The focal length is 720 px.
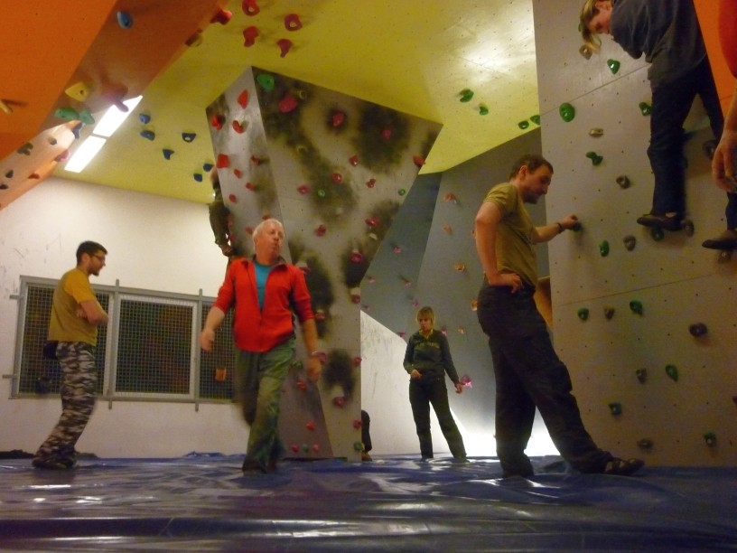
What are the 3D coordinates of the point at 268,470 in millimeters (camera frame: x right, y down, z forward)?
(-545, 1058, 3910)

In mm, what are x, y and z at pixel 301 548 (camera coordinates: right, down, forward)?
(-143, 577, 1518)

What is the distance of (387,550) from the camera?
149 cm

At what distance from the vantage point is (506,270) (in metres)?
3.27

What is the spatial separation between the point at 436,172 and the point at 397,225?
33.1 inches

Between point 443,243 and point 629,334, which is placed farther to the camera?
point 443,243

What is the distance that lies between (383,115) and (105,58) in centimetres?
328

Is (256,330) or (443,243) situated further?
(443,243)

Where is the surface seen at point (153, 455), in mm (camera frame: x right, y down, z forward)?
(-2657, 2221, 8867)

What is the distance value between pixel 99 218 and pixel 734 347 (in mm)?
7897

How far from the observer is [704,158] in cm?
340

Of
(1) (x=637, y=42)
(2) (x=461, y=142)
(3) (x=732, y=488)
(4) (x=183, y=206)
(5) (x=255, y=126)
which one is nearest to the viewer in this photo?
(3) (x=732, y=488)

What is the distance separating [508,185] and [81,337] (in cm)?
312

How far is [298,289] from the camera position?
414 cm

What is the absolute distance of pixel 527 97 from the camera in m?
7.26

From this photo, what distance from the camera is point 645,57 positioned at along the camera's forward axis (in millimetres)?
3609

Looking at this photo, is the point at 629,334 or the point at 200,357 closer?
the point at 629,334

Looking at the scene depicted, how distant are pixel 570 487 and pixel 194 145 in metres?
6.53

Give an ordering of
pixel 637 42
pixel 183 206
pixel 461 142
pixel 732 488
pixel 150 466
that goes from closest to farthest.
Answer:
pixel 732 488
pixel 637 42
pixel 150 466
pixel 461 142
pixel 183 206

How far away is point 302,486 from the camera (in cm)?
301

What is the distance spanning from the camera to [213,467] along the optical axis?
475cm

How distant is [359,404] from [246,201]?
7.08 ft

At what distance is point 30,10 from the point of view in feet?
13.7
